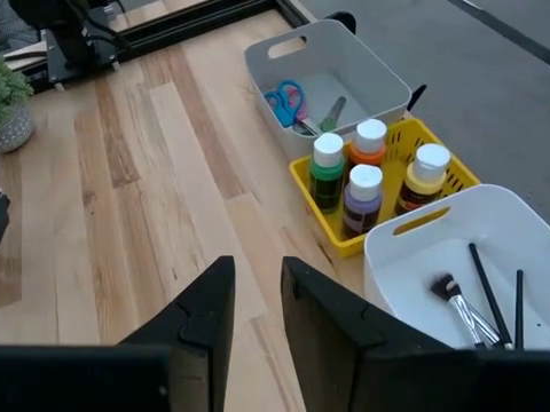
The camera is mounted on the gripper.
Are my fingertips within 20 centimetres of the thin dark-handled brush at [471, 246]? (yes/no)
No
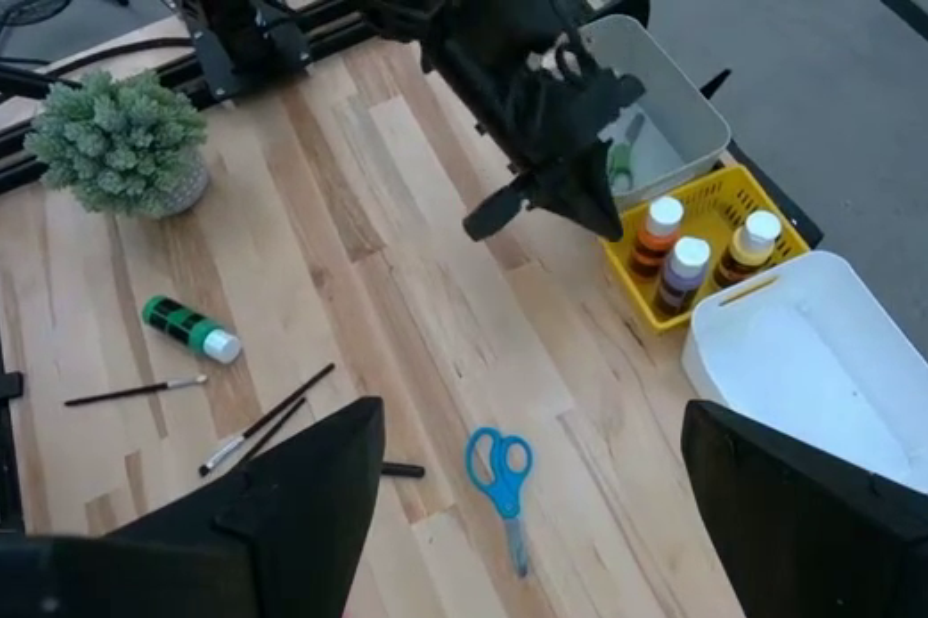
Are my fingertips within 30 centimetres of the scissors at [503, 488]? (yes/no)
No
